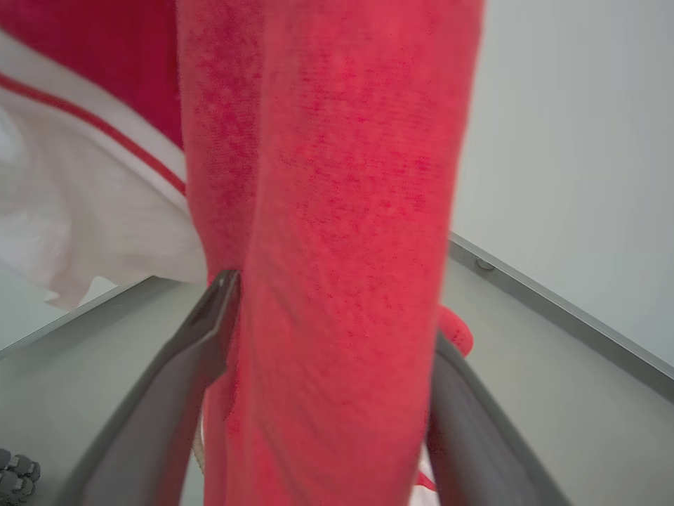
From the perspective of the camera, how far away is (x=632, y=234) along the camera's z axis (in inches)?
18.70

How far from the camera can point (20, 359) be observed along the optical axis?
495mm

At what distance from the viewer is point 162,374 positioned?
68 millimetres

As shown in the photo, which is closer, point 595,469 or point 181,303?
point 595,469

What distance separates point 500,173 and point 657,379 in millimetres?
375

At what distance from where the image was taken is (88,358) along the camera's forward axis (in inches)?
20.51

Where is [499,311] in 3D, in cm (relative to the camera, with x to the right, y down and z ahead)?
(30.0, 11.0, 67.9)

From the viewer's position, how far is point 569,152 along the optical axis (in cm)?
48.0

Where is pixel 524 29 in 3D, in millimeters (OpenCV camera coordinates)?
(230, -276, 444)

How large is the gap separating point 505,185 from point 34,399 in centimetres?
79.2

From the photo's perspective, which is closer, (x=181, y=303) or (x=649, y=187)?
(x=649, y=187)

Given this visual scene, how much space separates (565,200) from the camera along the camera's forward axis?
51.2 centimetres

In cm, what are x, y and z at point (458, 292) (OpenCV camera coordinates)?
(23.4, 7.7, 70.4)

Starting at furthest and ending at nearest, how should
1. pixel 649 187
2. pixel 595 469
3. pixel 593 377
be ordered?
pixel 593 377 → pixel 595 469 → pixel 649 187

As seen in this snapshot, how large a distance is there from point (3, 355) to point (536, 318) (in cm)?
93.2

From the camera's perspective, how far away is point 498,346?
2.056ft

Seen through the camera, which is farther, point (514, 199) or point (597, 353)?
point (597, 353)

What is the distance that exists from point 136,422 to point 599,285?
0.631 metres

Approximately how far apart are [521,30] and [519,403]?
52.2 cm

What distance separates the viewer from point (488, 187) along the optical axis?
0.580 m

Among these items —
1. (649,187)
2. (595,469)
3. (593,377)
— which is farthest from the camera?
(593,377)

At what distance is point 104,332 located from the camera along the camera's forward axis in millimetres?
558

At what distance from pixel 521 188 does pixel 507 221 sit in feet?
0.205
